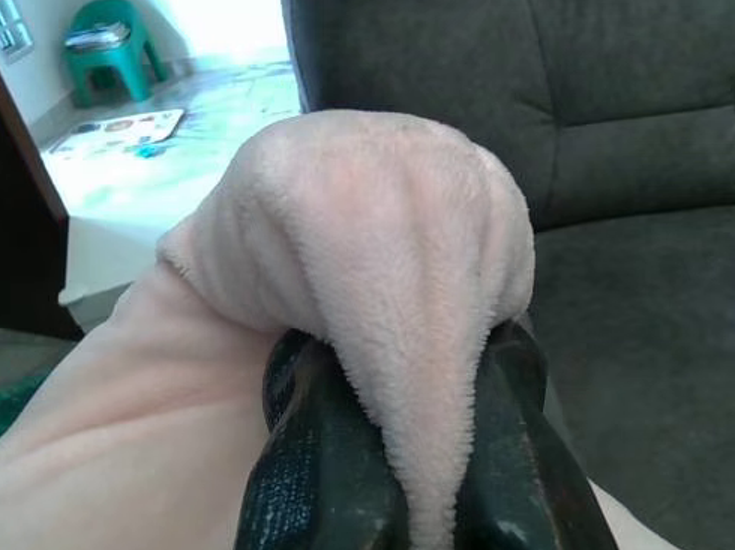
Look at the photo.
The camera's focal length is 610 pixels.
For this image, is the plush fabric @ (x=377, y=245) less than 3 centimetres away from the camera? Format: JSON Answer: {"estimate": false}
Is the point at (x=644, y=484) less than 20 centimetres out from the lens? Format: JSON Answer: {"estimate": false}
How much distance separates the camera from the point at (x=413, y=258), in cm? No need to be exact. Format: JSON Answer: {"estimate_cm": 7}
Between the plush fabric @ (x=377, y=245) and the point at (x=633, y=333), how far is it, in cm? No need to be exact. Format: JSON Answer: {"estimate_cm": 59}
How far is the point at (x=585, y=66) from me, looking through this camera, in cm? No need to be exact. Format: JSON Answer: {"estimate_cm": 74}
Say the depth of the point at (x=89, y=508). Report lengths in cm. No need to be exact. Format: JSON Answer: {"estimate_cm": 11}
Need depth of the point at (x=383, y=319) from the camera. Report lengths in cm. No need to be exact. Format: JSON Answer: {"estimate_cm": 6}
